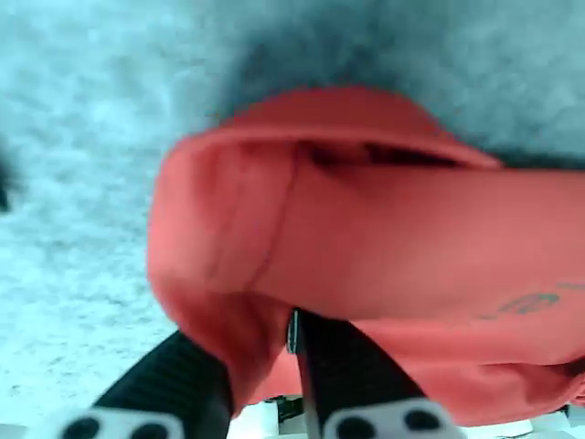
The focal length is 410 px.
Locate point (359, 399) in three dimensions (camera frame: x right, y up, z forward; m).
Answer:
(0.015, -0.035, 0.081)

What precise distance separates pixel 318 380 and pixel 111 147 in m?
0.06

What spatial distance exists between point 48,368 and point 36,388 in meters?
0.04

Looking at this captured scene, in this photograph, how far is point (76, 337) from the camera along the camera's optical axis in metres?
0.12

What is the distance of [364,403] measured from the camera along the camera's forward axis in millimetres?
80

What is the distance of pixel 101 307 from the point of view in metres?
0.11

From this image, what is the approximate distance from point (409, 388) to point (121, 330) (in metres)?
0.08

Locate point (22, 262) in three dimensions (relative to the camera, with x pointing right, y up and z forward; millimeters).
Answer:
(-53, -9, 85)

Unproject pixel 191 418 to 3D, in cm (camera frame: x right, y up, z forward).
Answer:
(-1.7, -3.8, 7.8)

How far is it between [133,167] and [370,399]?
0.200 feet

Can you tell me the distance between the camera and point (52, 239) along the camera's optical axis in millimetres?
79

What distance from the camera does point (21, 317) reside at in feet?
0.36

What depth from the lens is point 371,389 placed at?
0.08m

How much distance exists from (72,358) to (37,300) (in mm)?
53

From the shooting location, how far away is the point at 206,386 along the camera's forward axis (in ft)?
0.28

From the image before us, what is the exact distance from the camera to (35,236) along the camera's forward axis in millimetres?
78

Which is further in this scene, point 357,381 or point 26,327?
point 26,327

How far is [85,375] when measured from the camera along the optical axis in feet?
0.54
